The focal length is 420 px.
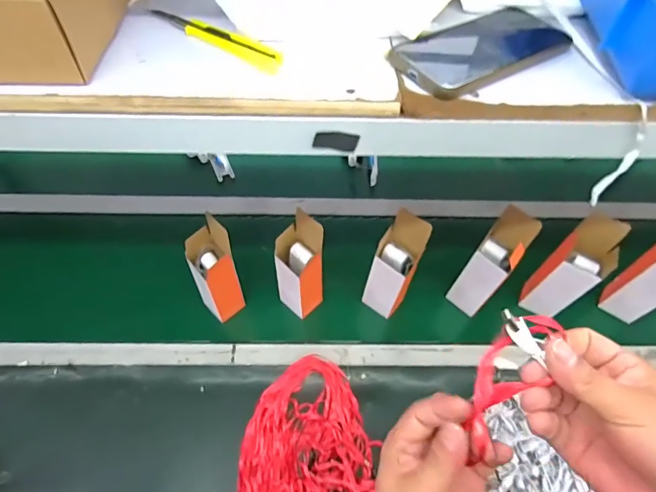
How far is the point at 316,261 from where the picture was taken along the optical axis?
69.6 cm

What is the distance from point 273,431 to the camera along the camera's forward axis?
2.272 ft

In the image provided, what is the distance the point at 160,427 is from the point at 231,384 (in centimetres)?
13.2

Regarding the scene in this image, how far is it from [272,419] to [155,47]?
572mm

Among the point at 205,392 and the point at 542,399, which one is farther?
the point at 205,392

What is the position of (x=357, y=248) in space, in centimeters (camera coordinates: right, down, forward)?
(6.8, 0.6, 96.8)

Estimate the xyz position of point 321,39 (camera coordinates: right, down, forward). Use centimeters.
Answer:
(-0.6, -18.7, 38.1)

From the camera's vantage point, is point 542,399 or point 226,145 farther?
point 226,145

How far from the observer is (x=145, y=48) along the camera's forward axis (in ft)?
1.180

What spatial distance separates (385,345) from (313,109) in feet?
1.888

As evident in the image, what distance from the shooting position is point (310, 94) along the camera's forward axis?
1.097ft

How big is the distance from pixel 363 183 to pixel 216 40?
2.237 ft

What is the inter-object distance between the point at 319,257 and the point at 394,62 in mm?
385

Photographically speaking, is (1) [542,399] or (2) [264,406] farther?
(2) [264,406]

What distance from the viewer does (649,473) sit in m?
0.248

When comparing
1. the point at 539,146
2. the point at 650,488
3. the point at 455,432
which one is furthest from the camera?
the point at 539,146

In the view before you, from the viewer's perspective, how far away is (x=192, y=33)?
14.59 inches

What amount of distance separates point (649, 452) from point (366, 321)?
736mm

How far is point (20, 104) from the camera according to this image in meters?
0.321

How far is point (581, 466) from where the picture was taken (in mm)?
283

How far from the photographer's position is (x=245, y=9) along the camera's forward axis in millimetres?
368

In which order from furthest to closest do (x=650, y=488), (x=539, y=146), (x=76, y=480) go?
(x=76, y=480)
(x=539, y=146)
(x=650, y=488)

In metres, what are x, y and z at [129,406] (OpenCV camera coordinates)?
(-0.339, 0.274, 0.715)
